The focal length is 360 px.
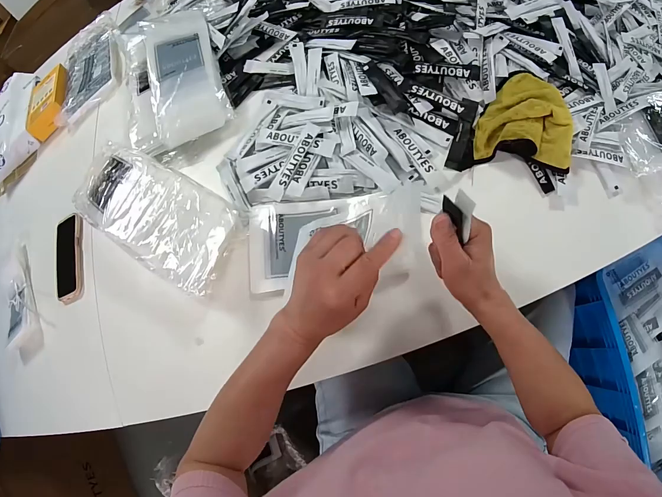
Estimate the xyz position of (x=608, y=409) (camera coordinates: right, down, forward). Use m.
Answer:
(0.561, 0.340, 0.528)

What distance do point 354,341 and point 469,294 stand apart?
0.599 ft

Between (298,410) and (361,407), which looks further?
(298,410)

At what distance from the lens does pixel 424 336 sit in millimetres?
430

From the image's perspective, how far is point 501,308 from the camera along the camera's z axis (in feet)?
1.074

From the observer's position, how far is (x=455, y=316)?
16.77 inches

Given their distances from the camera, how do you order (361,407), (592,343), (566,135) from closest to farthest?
(566,135) → (361,407) → (592,343)

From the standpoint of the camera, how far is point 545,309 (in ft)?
1.729

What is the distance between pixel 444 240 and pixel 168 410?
477 millimetres

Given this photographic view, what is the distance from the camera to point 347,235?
328mm

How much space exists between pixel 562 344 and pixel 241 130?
665 mm

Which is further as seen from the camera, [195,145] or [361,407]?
[195,145]

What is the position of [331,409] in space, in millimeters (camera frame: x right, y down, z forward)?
(-3, 257, 542)

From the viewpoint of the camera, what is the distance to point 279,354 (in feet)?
1.079

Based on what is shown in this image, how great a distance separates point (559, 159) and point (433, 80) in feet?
0.733

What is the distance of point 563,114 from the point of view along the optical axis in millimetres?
415

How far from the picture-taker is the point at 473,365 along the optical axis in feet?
1.905

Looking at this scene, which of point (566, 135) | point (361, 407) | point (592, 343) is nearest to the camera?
point (566, 135)

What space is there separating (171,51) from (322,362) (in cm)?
59.0

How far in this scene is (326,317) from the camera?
0.309m

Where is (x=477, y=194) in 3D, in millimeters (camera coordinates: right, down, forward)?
(198, -74, 461)

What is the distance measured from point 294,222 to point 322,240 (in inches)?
6.55

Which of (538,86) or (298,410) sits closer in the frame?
(538,86)
